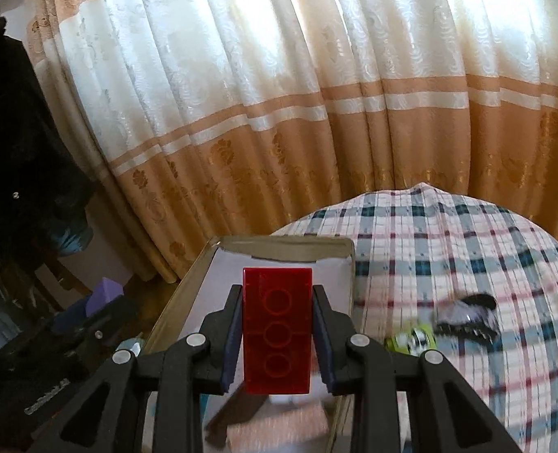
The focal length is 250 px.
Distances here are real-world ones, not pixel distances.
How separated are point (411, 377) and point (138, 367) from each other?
8.7 centimetres

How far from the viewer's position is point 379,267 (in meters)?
0.298

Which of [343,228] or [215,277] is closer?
[215,277]

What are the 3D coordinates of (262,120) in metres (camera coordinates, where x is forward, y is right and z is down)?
(0.539, -0.038, -0.244)

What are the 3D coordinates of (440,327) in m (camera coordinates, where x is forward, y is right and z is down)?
(0.191, 0.156, 0.097)

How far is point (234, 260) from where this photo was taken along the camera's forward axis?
0.345 m

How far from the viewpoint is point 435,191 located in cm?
36.6

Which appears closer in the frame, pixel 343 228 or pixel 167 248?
pixel 343 228

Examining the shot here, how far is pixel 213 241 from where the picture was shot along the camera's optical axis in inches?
13.47

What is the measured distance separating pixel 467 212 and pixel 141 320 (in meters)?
1.112

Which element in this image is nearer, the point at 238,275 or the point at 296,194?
the point at 238,275

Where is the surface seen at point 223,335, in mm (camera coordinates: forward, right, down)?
(80, -19, 38)

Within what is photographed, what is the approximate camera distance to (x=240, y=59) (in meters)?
0.457

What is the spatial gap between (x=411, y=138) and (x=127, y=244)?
1311 millimetres

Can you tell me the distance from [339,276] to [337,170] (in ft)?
1.178

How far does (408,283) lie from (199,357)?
267mm

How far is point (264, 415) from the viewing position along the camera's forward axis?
6.67 inches

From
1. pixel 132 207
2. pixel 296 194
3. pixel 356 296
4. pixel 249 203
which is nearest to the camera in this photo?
pixel 356 296

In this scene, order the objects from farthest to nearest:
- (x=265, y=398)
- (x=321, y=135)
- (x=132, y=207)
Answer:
(x=132, y=207) → (x=321, y=135) → (x=265, y=398)

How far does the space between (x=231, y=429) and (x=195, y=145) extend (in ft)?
2.158

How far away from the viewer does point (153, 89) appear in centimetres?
58.5

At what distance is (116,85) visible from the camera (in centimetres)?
62.0

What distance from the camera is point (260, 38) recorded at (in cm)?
44.5
